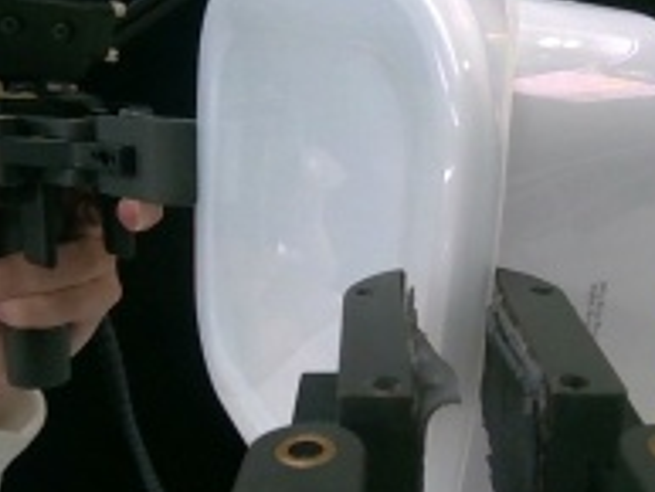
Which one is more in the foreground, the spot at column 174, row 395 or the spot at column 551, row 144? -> spot at column 551, row 144
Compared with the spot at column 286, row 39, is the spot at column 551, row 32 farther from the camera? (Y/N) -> N
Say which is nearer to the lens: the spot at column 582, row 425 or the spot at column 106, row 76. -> spot at column 582, row 425
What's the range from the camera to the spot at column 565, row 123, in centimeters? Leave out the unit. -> 12.5
